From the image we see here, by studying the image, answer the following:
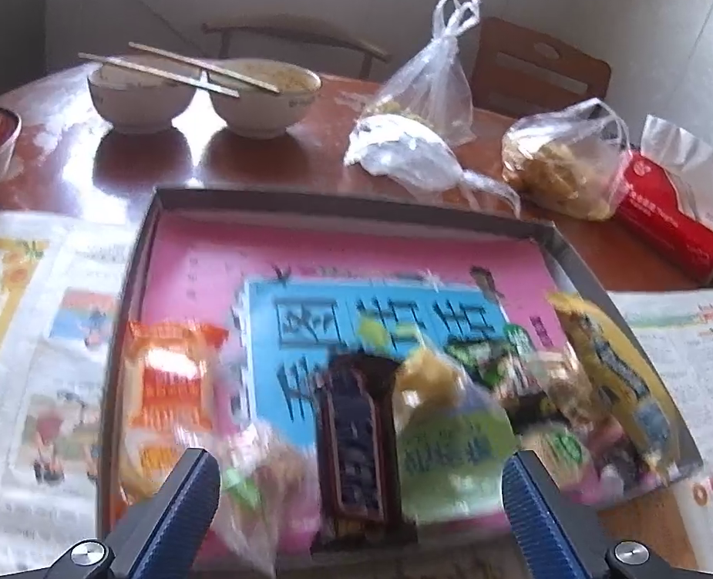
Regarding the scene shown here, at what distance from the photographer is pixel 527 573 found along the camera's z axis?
18.6 cm

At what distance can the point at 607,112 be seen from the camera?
0.463m

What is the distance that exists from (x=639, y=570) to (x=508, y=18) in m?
1.484

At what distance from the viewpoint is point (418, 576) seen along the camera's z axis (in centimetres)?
17.7

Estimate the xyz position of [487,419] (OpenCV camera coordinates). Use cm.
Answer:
(5.3, 5.2, 18.2)

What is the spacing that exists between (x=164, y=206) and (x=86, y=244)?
0.062 meters

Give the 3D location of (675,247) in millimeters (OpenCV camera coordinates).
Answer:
(382, -59, 480)

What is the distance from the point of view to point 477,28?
112.7cm

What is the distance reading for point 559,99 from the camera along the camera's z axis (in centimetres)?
115.7

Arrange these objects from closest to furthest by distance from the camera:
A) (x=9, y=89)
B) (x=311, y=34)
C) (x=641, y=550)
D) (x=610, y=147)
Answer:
(x=641, y=550), (x=610, y=147), (x=9, y=89), (x=311, y=34)

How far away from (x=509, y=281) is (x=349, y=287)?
12.3cm

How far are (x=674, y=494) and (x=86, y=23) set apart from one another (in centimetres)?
145.0

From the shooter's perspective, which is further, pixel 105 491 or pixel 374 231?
pixel 374 231

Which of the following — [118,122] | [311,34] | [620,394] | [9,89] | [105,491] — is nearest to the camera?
[105,491]

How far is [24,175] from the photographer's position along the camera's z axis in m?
0.329

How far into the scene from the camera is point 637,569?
0.061 meters

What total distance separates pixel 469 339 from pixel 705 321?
309 millimetres

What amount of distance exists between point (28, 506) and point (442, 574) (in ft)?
0.609

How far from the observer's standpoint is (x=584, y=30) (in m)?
1.188

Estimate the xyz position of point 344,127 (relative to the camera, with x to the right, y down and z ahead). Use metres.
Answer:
(-0.014, -0.185, 0.523)

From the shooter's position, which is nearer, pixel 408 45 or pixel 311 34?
pixel 311 34

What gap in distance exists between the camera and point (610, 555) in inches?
2.58

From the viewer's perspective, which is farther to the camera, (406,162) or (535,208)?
(535,208)
